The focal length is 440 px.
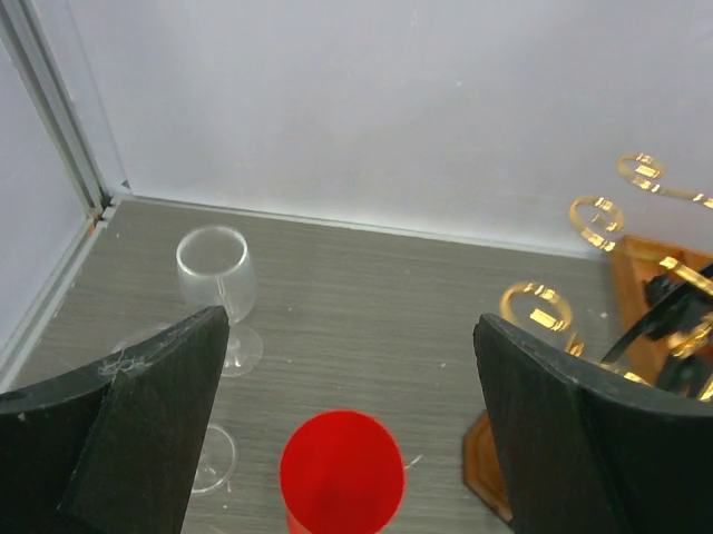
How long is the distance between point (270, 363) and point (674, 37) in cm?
55.8

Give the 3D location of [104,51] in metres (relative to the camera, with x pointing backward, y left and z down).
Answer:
(-0.494, 0.290, -0.250)

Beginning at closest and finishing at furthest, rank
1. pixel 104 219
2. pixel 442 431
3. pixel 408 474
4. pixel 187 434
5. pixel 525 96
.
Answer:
pixel 187 434 → pixel 408 474 → pixel 442 431 → pixel 525 96 → pixel 104 219

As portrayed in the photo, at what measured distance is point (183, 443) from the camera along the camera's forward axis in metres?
0.11

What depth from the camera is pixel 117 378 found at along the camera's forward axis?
3.30 inches

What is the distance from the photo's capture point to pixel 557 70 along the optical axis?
0.49 m

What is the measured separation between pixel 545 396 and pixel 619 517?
0.091 feet

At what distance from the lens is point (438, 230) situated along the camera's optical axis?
65.9 centimetres

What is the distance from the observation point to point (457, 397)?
489mm

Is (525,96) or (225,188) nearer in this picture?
(525,96)

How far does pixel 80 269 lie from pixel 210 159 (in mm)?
218

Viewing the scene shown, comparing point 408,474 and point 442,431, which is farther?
point 442,431

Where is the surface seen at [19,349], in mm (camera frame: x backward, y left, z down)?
(-483, 379, 91)

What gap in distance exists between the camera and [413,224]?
66.0cm

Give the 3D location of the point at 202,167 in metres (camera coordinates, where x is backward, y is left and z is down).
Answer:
(-0.608, 0.217, -0.142)

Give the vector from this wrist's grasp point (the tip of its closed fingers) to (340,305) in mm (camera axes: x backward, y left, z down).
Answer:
(-402, 18, 29)

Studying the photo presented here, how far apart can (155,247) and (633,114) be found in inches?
24.63

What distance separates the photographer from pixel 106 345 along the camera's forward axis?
19.03 inches

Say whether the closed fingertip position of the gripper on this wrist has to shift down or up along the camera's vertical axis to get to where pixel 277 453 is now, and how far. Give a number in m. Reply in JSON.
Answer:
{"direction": "down", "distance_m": 0.166}

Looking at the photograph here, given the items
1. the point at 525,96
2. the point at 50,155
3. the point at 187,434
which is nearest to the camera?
the point at 187,434

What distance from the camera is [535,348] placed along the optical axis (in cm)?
10.8

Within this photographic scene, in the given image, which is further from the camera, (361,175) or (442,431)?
(361,175)

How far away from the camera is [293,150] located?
0.58 m

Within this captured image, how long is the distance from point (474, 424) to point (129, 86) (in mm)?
565

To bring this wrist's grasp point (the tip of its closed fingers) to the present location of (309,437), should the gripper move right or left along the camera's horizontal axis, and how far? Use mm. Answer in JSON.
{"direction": "left", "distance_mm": 30}

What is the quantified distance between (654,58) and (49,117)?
70.9 cm

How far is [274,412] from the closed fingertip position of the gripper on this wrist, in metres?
0.35
